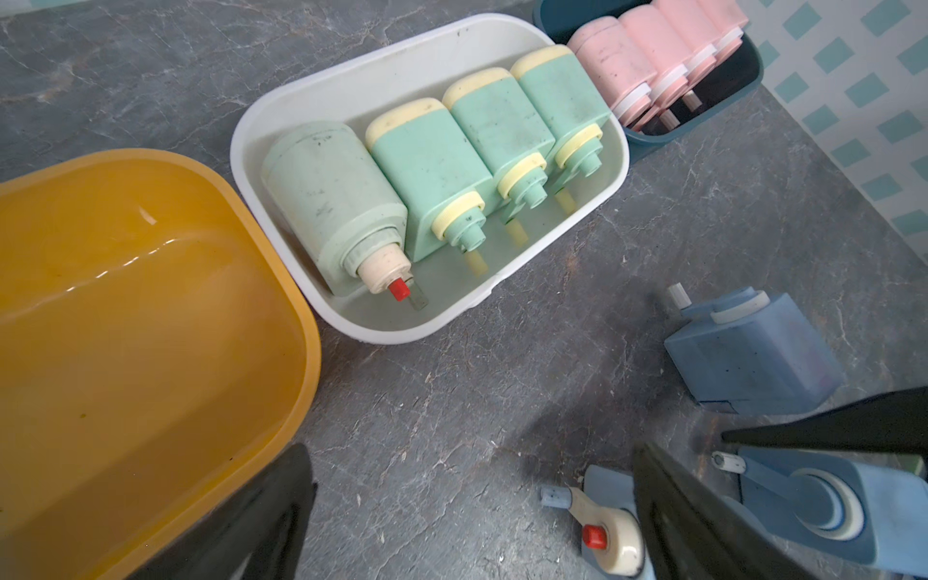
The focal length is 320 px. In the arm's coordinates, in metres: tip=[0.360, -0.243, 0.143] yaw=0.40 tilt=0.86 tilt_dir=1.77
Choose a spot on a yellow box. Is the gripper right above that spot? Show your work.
Yellow box: at (151, 322)
Where the gripper would land: (423, 437)
Gap right in the image: about -0.166 m
Gap up in the image: about 0.062 m
Image right, in the arm's axes = (cos(yaw), sin(yaw)) = (cos(0.40), sin(0.40)) = (0.921, 0.389)
Image up, in the arm's axes = (-sin(yaw), cos(yaw)) = (-0.389, 0.921)
Move = gap right * image right + gap up * image up = -0.166 * (0.921, 0.389) + 0.062 * (-0.389, 0.921) = (-0.177, -0.007) m
New position = tip + move = (0.360, -0.243) + (-0.177, -0.007) = (0.183, -0.250) m
Length of the move = sqrt((-0.177)^2 + (-0.007)^2) = 0.177 m
Lined up (within 0.02 m)? 0.177 >= 0.02, so no
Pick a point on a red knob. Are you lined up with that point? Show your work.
Red knob: at (594, 537)
Where the gripper would land: (423, 437)
Gap right in the image: about 0.081 m
Gap up in the image: about -0.041 m
Image right, in the arm's axes = (cos(yaw), sin(yaw)) = (cos(0.40), sin(0.40)) = (0.921, 0.389)
Image up, in the arm's axes = (-sin(yaw), cos(yaw)) = (-0.389, 0.921)
Move = gap right * image right + gap up * image up = 0.081 * (0.921, 0.389) + (-0.041) * (-0.389, 0.921) = (0.091, -0.006) m
New position = tip + move = (0.360, -0.243) + (0.091, -0.006) = (0.451, -0.249) m
Length of the move = sqrt(0.091^2 + (-0.006)^2) = 0.091 m
Lined up (within 0.02 m)? 0.091 >= 0.02, so no
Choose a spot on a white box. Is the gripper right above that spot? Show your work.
White box: at (281, 91)
Where the gripper would land: (423, 437)
Gap right in the image: about -0.099 m
Gap up in the image: about 0.181 m
Image right, in the arm's axes = (cos(yaw), sin(yaw)) = (cos(0.40), sin(0.40)) = (0.921, 0.389)
Image up, in the arm's axes = (-sin(yaw), cos(yaw)) = (-0.389, 0.921)
Move = gap right * image right + gap up * image up = -0.099 * (0.921, 0.389) + 0.181 * (-0.389, 0.921) = (-0.162, 0.128) m
New position = tip + move = (0.360, -0.243) + (-0.162, 0.128) = (0.198, -0.115) m
Length of the move = sqrt((-0.162)^2 + 0.128^2) = 0.206 m
Lined up (within 0.02 m)? 0.206 >= 0.02, so no
